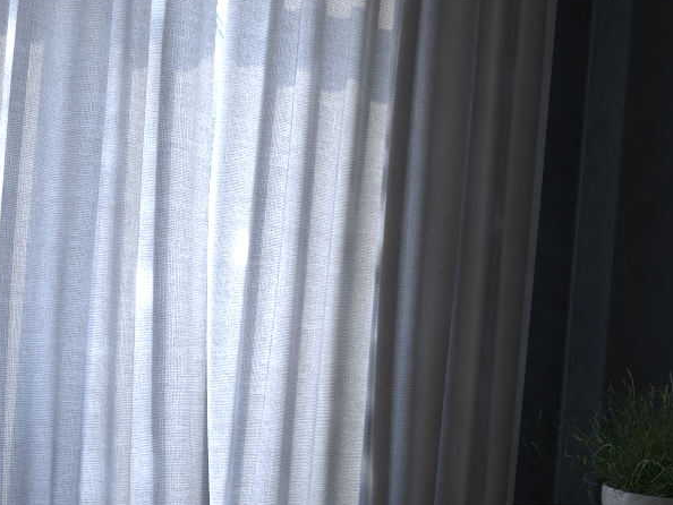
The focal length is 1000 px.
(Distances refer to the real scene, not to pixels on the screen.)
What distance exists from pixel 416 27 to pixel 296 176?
506mm

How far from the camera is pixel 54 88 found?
92.3 inches

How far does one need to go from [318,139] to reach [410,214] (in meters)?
0.31

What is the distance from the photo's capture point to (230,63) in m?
2.50

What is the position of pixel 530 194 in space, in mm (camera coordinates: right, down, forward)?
(536, -160, 2772)

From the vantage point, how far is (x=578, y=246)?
3042 mm

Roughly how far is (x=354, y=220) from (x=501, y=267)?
1.46 ft

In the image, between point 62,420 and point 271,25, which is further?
point 271,25

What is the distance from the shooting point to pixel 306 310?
2.50m

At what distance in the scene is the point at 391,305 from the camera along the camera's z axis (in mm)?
2585

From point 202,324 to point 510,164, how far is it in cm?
95

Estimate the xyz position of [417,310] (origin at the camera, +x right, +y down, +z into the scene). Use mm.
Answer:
(216, 156, 2667)

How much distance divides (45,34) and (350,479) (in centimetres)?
129

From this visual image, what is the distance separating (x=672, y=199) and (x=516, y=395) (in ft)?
2.20

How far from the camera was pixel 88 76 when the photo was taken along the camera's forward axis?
7.62ft

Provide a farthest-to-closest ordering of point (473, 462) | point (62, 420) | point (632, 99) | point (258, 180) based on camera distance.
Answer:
point (632, 99), point (473, 462), point (258, 180), point (62, 420)

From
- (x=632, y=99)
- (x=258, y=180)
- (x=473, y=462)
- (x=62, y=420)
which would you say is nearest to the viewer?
(x=62, y=420)

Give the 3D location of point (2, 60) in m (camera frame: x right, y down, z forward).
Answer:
(-0.74, -0.42, 2.27)

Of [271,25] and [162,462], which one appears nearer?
[162,462]

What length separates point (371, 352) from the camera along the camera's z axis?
103 inches

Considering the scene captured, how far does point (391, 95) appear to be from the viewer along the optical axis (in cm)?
266

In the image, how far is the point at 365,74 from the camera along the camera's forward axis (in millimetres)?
2611

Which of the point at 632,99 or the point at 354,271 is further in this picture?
the point at 632,99
